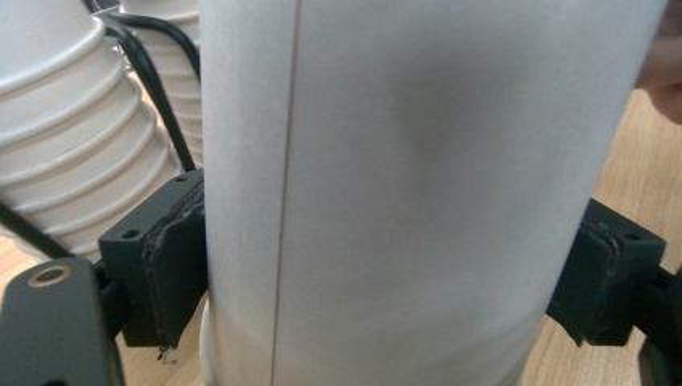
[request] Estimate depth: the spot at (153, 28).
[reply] Roughly 16.8 centimeters.
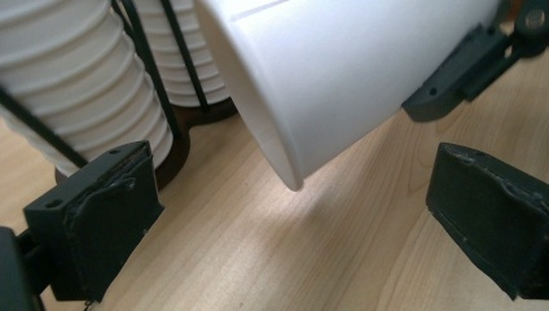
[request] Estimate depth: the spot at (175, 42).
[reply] Roughly 20.5 centimeters.
